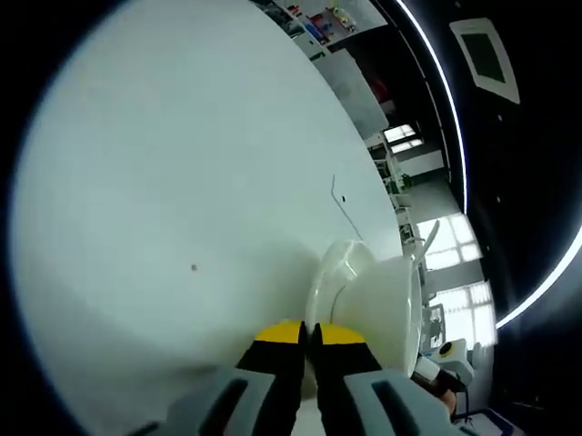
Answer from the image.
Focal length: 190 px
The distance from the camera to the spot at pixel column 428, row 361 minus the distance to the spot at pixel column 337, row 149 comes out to -0.227 metres.
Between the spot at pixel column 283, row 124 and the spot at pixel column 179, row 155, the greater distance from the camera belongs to the spot at pixel column 283, row 124.
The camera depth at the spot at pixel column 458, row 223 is 3.926 metres.
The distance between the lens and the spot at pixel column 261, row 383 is 0.051 metres.
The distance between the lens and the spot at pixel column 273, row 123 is 0.186 metres.
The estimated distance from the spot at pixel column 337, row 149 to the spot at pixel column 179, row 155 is 0.332 metres.
